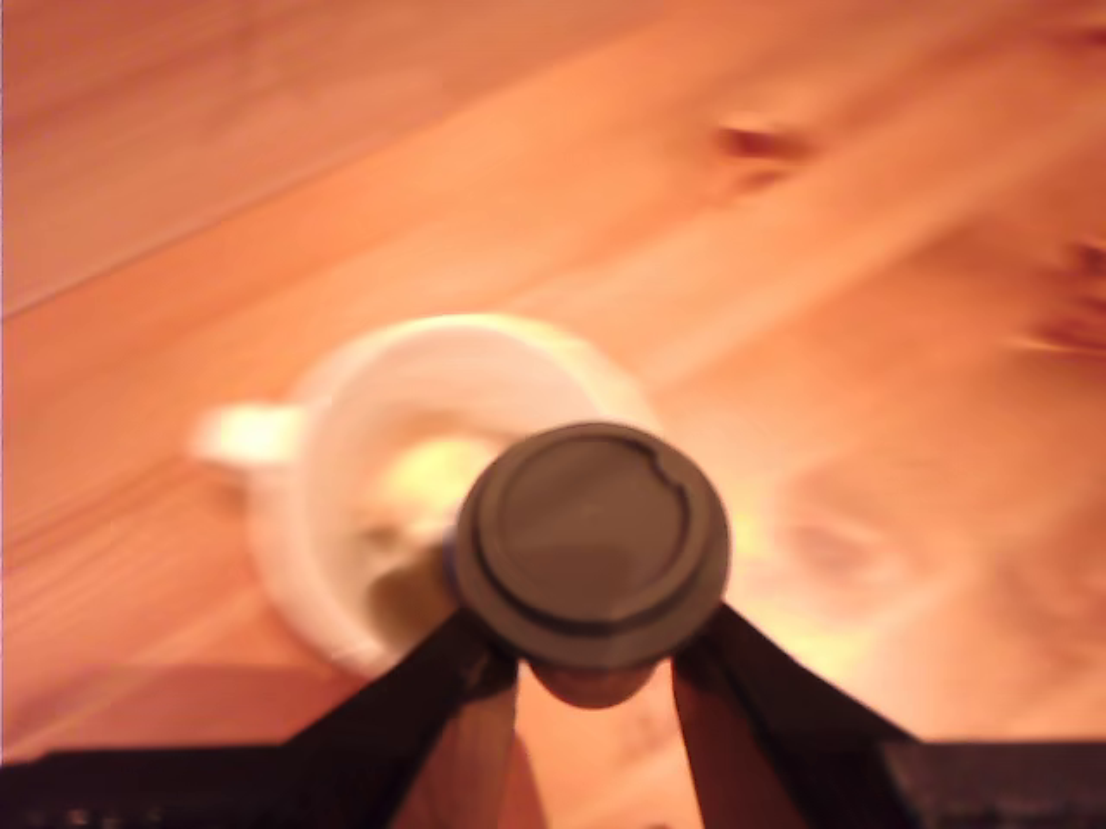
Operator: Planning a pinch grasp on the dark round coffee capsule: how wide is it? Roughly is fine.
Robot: 3 cm
